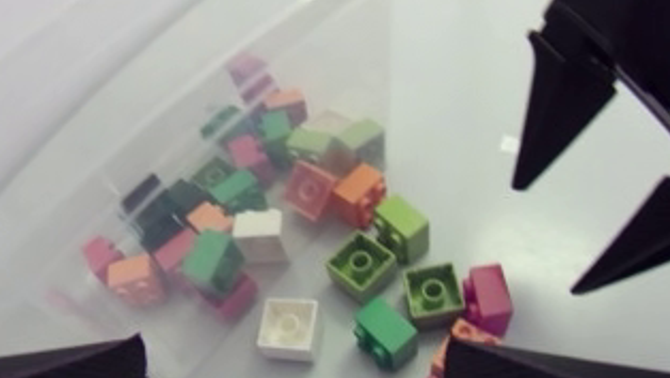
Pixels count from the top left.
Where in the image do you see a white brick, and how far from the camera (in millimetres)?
(x=286, y=323), 277 millimeters

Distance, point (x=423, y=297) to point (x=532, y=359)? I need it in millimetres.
It comes to 202 millimeters.

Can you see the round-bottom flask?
no

